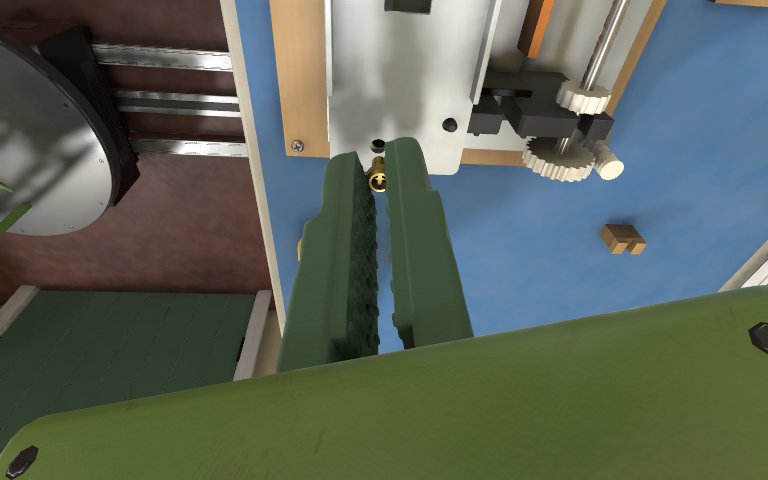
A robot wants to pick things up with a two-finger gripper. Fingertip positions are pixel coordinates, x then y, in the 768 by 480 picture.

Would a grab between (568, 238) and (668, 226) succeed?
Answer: Yes

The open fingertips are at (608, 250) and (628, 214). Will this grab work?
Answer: Yes

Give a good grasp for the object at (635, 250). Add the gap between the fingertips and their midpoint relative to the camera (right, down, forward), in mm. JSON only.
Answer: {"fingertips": [[581, 220], [654, 244]], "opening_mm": 66, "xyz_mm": [165, -5, 270]}

